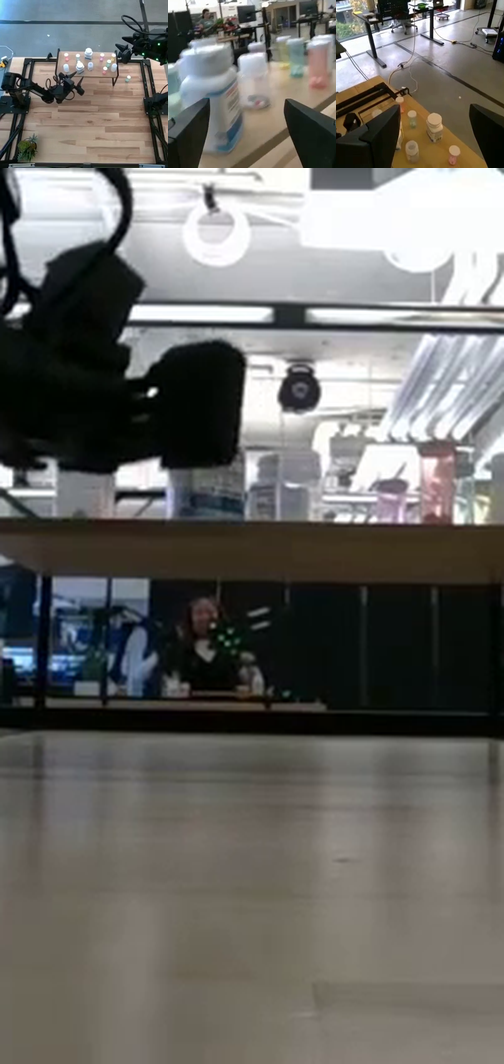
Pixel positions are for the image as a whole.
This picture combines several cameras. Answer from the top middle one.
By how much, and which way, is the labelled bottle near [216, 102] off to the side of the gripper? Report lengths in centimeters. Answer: left 2.3 centimeters
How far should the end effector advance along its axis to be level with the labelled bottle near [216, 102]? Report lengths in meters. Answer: around 0.008 meters
